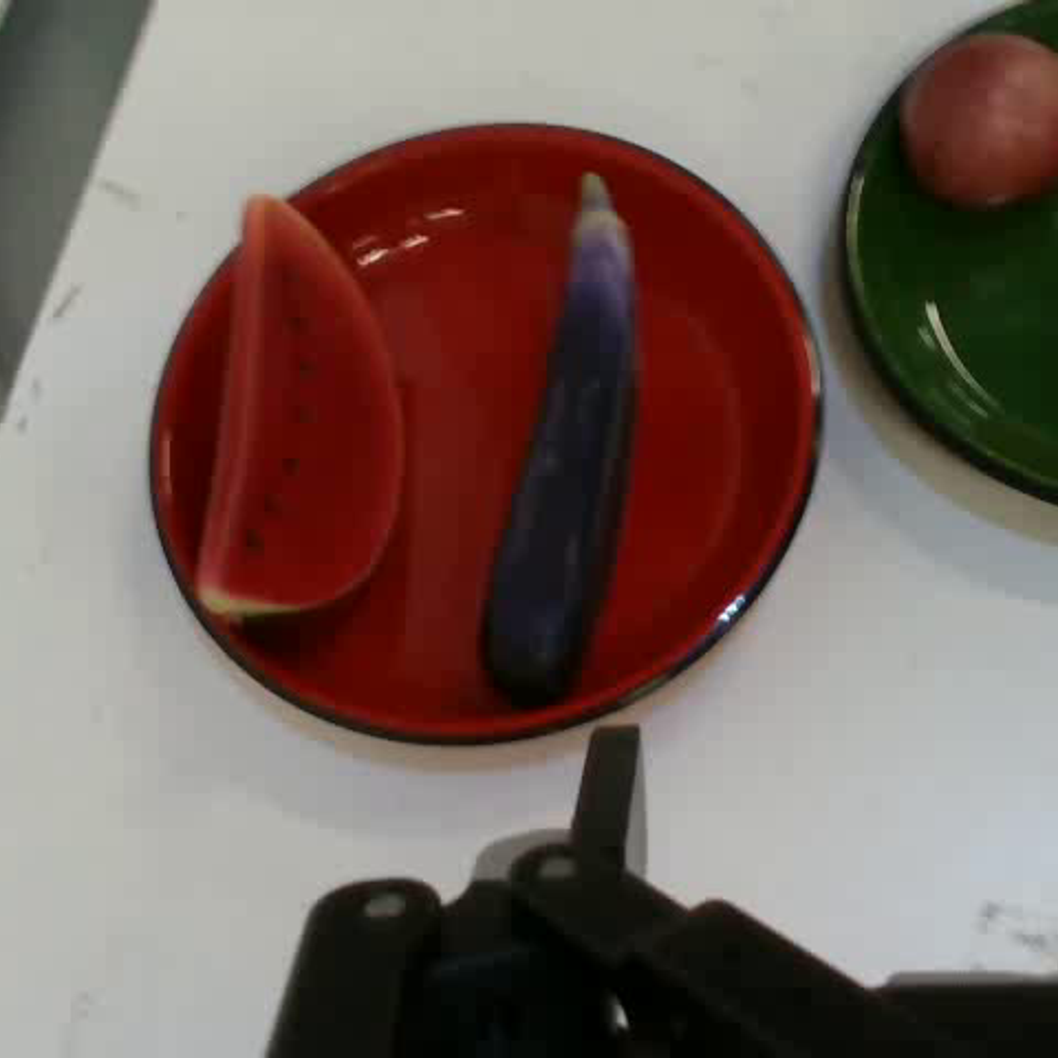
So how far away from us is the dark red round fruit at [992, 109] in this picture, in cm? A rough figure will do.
47 cm.
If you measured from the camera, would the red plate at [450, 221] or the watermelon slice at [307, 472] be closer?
The watermelon slice.
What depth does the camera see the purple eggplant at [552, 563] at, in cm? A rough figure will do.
45 cm.
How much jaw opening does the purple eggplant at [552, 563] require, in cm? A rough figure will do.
3 cm.
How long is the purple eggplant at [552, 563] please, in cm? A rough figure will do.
18 cm.
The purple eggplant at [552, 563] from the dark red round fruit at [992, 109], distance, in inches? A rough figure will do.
9 in.
